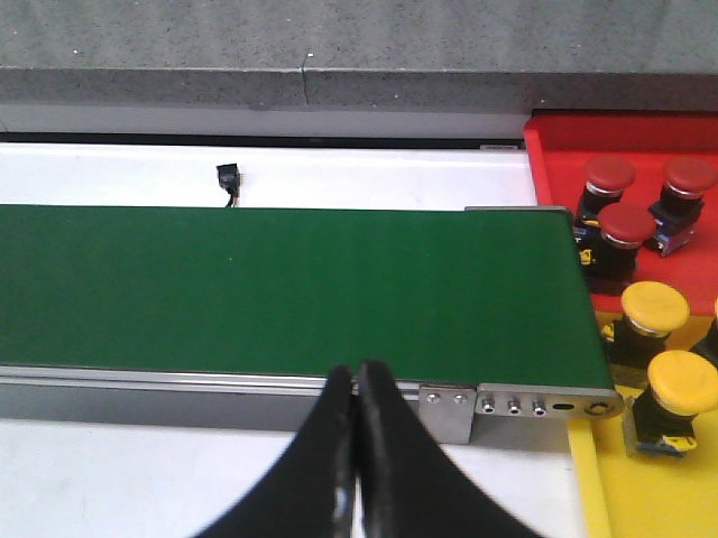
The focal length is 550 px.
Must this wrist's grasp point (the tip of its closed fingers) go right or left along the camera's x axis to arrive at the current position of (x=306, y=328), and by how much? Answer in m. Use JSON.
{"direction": "left", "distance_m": 0.034}

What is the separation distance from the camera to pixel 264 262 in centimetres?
39.1

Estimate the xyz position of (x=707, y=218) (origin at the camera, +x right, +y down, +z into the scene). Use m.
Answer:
(0.308, -0.033, 0.488)

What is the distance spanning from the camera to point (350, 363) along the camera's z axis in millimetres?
332

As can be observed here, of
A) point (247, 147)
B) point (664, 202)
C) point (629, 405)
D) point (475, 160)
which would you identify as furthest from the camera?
point (247, 147)

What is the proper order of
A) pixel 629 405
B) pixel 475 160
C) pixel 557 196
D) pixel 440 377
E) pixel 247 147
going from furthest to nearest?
pixel 247 147, pixel 475 160, pixel 557 196, pixel 629 405, pixel 440 377

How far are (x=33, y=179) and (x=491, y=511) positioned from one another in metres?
0.66

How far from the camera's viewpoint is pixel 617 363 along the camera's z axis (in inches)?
14.56

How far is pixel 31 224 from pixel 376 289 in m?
0.28

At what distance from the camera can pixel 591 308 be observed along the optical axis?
1.156 feet

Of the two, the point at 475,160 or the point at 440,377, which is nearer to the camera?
the point at 440,377

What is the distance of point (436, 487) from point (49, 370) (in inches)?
13.43

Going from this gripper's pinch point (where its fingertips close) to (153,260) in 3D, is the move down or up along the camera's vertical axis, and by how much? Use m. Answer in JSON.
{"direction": "up", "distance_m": 0.029}

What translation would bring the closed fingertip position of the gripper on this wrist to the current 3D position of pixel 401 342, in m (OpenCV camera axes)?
(0.025, 0.021, 0.224)

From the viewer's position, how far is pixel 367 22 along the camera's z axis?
588mm

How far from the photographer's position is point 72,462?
0.38 metres

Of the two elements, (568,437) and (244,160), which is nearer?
(568,437)

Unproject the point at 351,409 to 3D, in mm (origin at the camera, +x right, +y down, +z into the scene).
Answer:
(-1, 26, 92)

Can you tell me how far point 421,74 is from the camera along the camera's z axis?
516 millimetres

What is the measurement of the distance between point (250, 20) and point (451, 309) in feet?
1.38

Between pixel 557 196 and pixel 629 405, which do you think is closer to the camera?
pixel 629 405

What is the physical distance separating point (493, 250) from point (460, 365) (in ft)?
0.32

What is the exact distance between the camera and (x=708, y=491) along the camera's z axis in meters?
0.33

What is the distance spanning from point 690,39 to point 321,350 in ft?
1.52

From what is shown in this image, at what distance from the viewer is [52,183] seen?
0.59 meters

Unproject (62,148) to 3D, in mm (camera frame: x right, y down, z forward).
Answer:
(-335, -123, 636)

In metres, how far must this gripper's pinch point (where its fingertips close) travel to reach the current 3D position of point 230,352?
0.24
